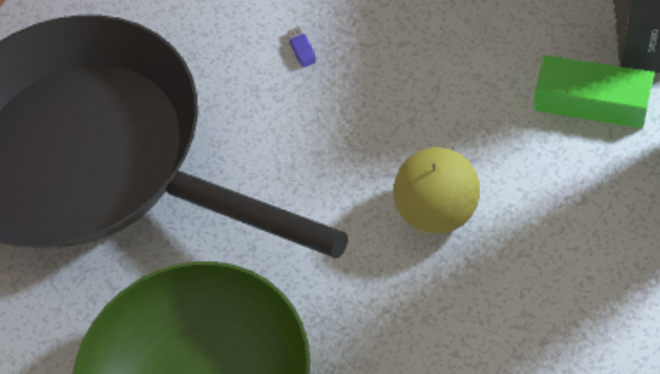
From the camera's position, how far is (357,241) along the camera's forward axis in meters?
0.932

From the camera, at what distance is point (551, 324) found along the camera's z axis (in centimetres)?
87.1

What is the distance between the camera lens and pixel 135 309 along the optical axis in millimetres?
894

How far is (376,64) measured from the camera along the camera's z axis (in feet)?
3.351

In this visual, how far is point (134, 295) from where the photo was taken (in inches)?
35.00

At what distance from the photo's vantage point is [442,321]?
885 millimetres

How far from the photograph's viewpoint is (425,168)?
2.896 ft

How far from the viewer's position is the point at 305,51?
1027 mm

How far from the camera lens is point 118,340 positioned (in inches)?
34.99
